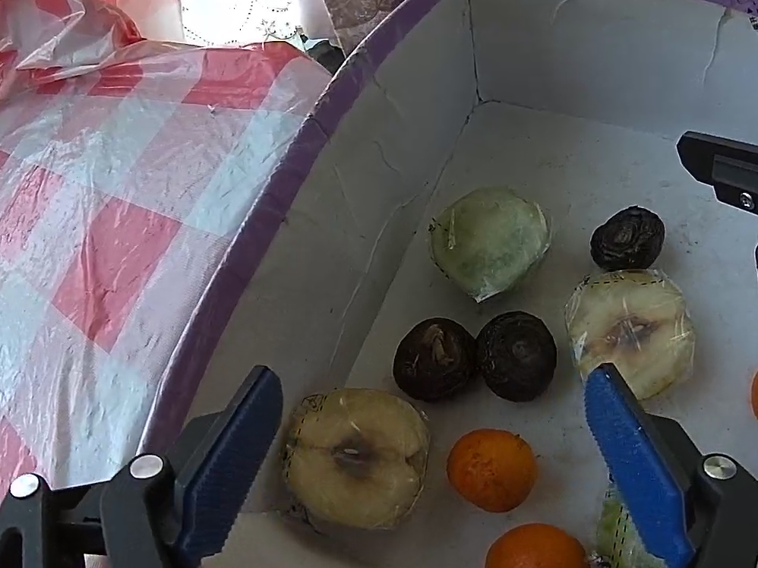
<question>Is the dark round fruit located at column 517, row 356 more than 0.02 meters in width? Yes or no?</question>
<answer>Yes.</answer>
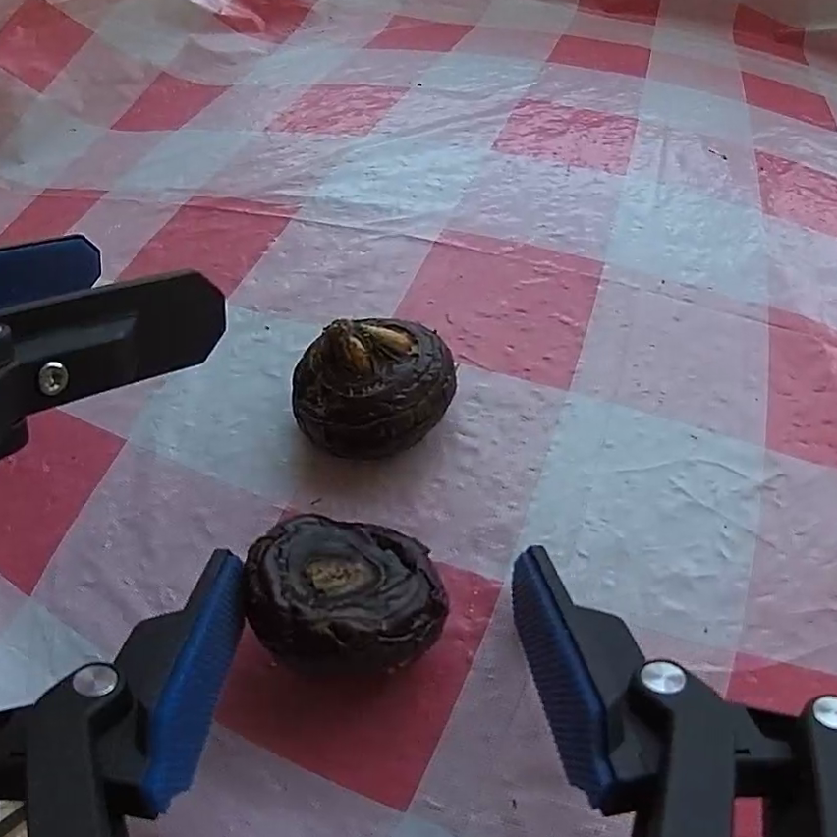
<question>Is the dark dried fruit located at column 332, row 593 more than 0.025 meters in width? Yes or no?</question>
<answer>Yes.</answer>
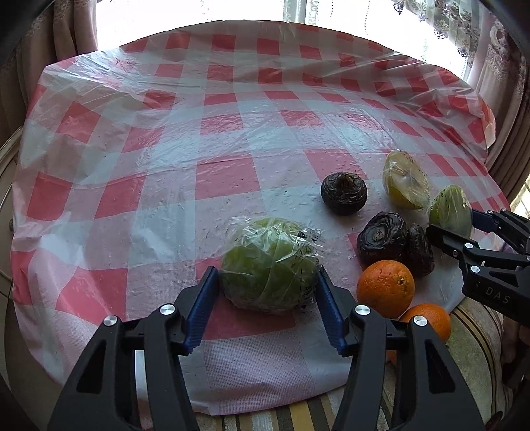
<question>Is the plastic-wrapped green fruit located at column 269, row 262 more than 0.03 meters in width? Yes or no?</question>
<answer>Yes.</answer>
